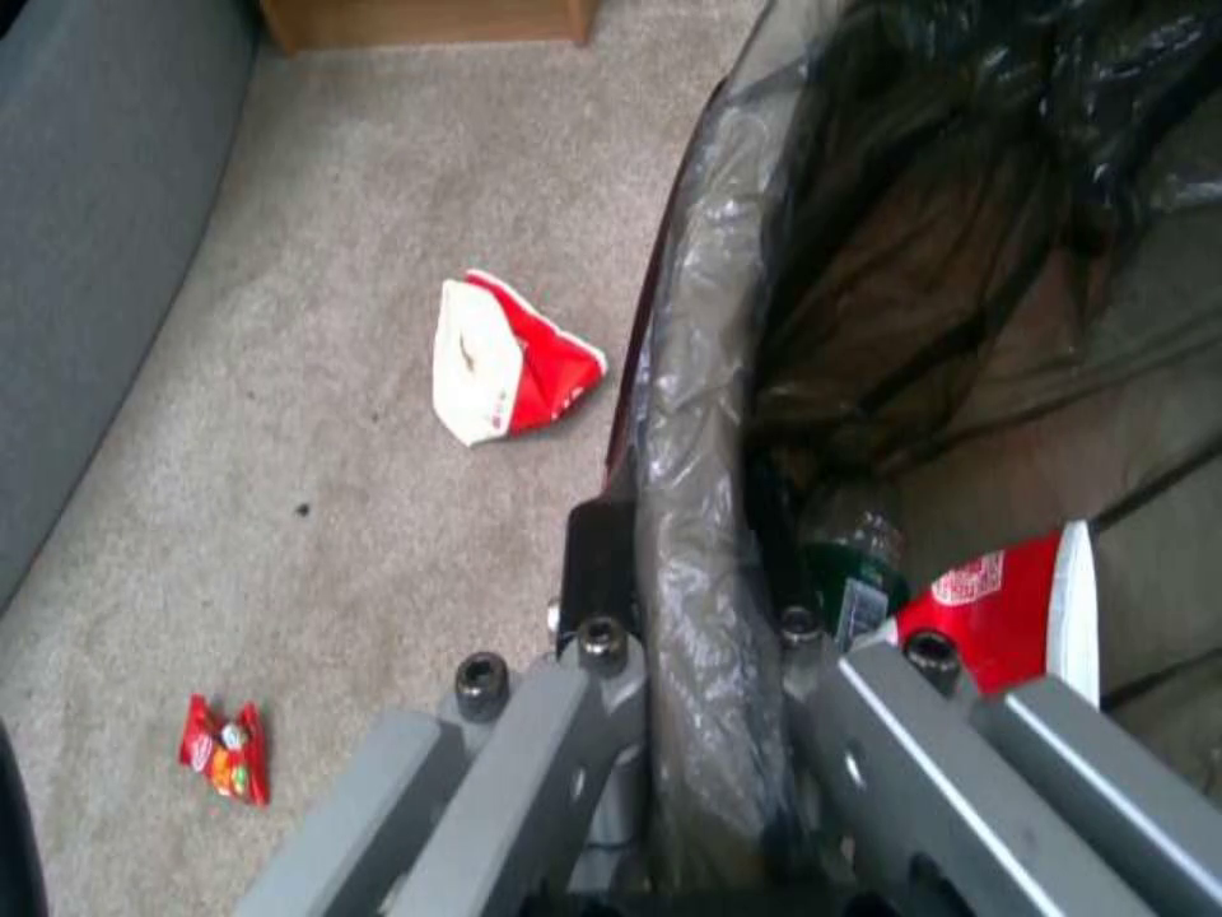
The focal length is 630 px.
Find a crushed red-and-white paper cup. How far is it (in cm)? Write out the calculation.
Pixel: (511, 371)
Endpoints: (437, 329), (559, 417)
Span in the image = sqrt((559 - 437)**2 + (417 - 329)**2) = 150 px
Actual span ~ 12.5 cm
Depth = focal length * actual span / span in the image = 630 * 12.5 / 150 = 52.5 cm
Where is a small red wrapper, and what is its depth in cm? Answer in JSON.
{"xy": [223, 753], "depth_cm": 45.2}
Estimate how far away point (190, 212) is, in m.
0.631
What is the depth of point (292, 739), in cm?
46.7
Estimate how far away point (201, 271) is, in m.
0.659
